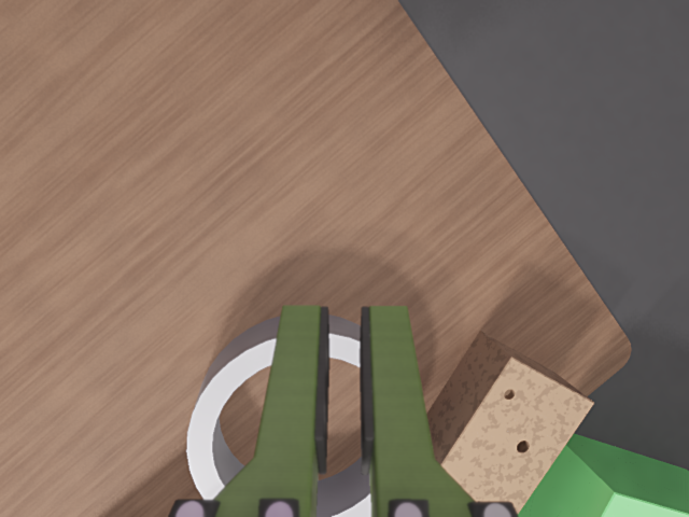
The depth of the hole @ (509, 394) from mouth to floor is 0.3 cm.
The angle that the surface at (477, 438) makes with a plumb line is 90 deg.
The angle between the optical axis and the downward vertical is 15 deg.
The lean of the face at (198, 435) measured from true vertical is 90 deg.
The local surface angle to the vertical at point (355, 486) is 0 deg.
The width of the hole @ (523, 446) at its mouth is 0.6 cm.
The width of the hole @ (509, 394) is 0.5 cm.
